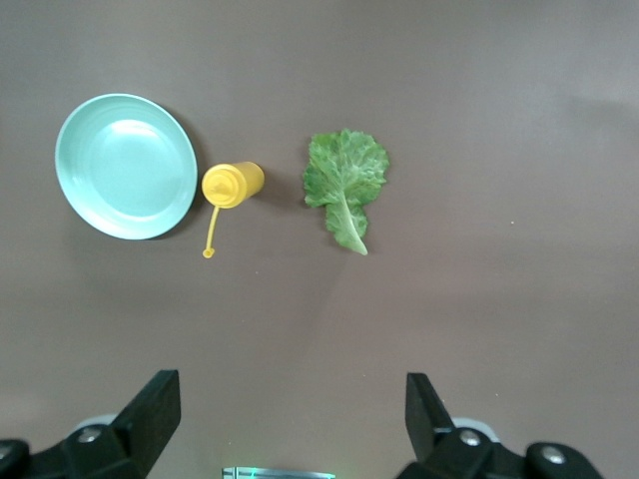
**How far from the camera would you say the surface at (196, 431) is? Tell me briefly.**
Roughly 66 cm from the viewpoint.

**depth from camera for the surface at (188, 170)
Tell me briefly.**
Somewhere near 54 cm.

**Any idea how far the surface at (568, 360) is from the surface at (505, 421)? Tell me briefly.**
About 14 cm.

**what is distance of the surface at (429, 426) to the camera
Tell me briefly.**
Approximately 12 cm.

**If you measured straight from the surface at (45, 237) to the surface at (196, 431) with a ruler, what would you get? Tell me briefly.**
Approximately 40 cm.

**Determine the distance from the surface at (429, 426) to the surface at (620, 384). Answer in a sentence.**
The distance is about 68 cm.

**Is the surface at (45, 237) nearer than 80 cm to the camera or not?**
yes

